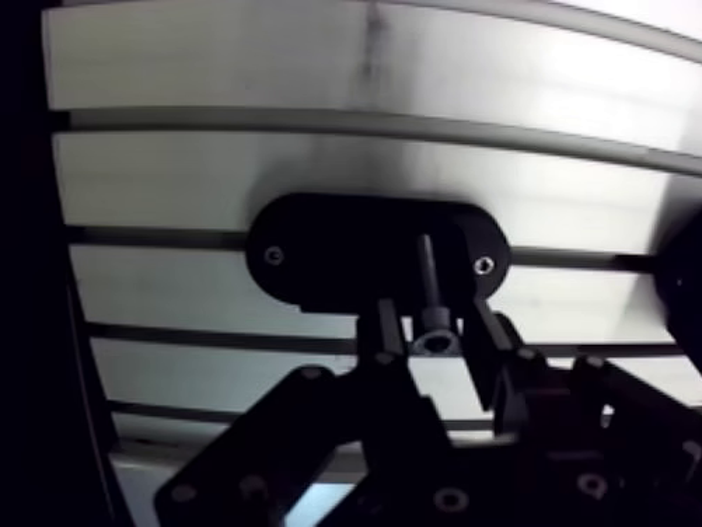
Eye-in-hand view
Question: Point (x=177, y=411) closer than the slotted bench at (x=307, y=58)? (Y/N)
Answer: N

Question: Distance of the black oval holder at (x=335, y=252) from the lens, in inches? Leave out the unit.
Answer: 8.0

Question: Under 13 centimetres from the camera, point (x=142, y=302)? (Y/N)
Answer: N

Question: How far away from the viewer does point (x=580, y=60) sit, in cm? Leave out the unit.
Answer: 17.9

